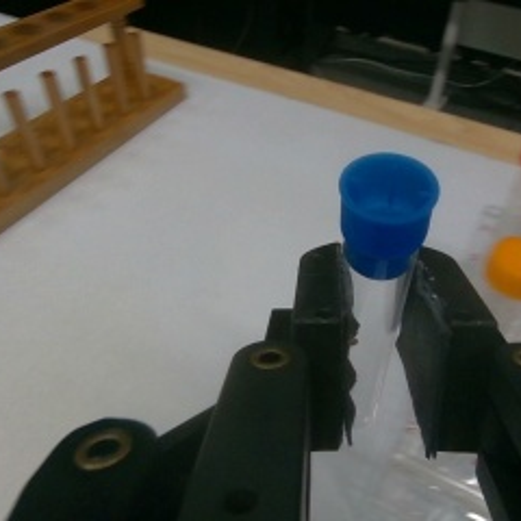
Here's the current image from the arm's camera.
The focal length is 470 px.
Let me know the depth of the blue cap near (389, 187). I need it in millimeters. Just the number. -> 70
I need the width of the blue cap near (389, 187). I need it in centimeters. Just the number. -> 1.3
